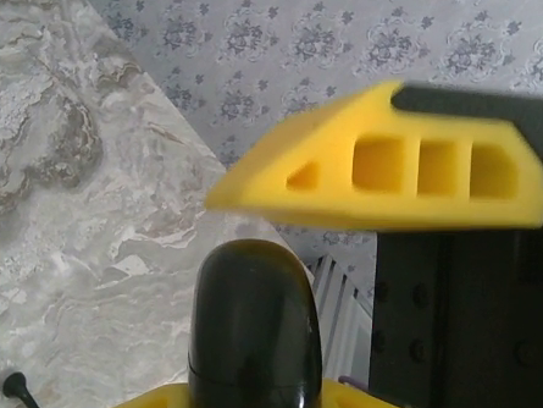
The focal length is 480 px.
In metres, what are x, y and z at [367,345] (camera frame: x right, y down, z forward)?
(0.137, 0.201, 0.680)

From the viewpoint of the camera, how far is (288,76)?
608 mm

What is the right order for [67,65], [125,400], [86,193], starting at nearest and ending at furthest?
[125,400] → [86,193] → [67,65]

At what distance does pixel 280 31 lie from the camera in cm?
58.5

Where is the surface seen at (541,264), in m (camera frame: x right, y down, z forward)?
(0.069, 0.016, 0.126)

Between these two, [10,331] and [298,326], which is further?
[10,331]

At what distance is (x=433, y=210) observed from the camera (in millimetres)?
91

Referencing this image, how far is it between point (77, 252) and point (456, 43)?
1.485ft

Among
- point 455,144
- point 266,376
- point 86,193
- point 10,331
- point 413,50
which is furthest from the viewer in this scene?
point 413,50

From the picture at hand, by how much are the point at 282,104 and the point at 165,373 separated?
14.74 inches

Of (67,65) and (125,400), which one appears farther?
(67,65)

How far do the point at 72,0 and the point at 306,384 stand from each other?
57.4 cm

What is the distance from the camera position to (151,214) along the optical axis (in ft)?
1.53

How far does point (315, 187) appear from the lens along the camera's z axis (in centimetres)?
8.5

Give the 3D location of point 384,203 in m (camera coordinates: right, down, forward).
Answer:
(0.020, 0.000, 0.088)

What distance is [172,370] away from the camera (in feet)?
1.29

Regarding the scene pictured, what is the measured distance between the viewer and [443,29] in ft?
1.79

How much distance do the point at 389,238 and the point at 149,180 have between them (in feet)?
1.22

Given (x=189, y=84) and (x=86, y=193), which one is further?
(x=189, y=84)

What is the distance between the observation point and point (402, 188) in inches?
3.53

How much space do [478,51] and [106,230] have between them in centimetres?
43.7

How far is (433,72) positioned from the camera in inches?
22.31
